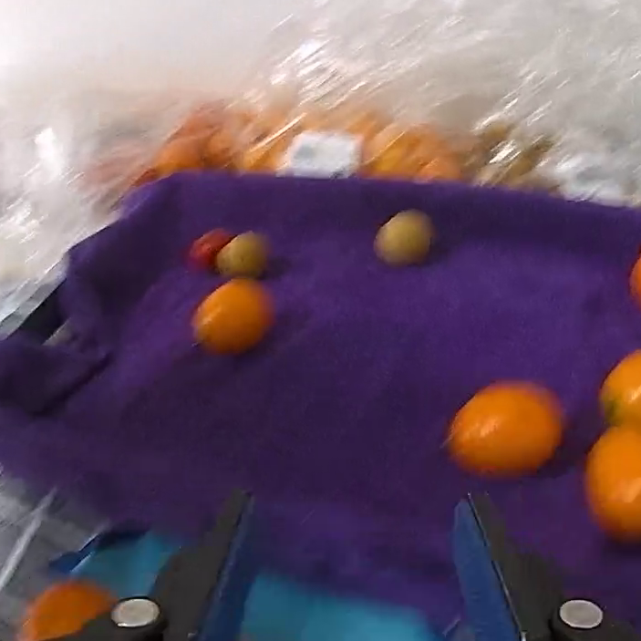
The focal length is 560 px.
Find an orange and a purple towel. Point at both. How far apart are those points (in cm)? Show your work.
Orange: at (508, 429), depth: about 18.1 cm
Purple towel: at (331, 420), depth: about 22.1 cm
Gap in the image plane: about 6.0 cm
Depth gap = 22.1 - 18.1 = 4.0 cm
Distance = sqrt(gap in the image plane^2 + depth gap^2) = sqrt(6.0^2 + 4.0^2) = 7.2 cm
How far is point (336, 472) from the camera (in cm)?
20.4
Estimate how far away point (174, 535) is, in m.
0.182
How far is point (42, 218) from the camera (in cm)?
34.0
